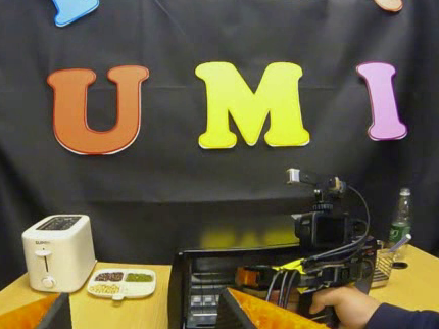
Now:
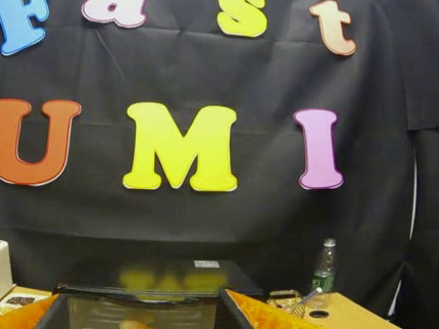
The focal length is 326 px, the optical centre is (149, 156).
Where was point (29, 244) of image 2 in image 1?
[108, 216]
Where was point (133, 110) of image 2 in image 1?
[201, 71]
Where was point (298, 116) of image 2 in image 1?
[360, 70]
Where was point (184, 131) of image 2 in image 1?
[254, 88]
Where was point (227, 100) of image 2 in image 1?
[291, 56]
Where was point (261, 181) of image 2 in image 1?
[333, 134]
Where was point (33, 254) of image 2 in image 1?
[113, 226]
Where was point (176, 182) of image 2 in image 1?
[251, 139]
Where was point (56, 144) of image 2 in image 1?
[127, 110]
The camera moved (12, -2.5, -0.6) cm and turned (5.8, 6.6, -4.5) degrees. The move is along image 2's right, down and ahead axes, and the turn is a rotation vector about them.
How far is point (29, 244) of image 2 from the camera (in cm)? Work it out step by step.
Same point in image 1: (108, 216)
Lens distortion: too large to triangulate
Depth by eye ≈ 90.7 cm
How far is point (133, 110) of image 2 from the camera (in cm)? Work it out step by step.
Same point in image 1: (201, 71)
Lens distortion: too large to triangulate
Depth by eye ≈ 99.3 cm
